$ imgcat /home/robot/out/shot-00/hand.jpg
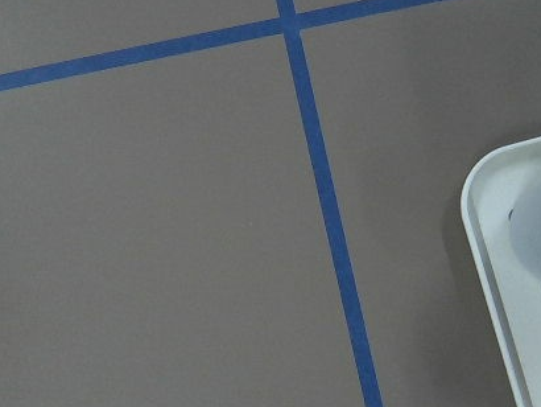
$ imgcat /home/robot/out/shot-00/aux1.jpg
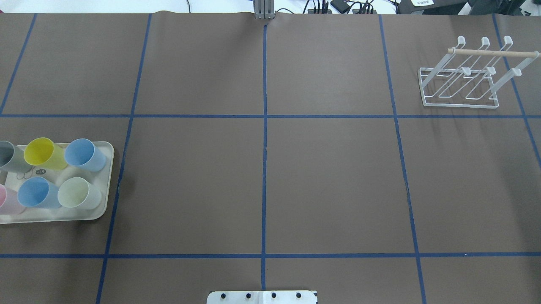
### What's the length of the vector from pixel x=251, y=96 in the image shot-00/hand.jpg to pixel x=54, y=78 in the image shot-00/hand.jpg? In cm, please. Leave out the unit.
11.9

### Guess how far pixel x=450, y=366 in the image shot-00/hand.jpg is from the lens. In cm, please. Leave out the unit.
35.4

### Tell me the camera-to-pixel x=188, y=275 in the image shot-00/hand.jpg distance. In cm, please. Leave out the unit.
36.3

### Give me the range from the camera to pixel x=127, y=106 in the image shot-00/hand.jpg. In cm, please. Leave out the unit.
37.4

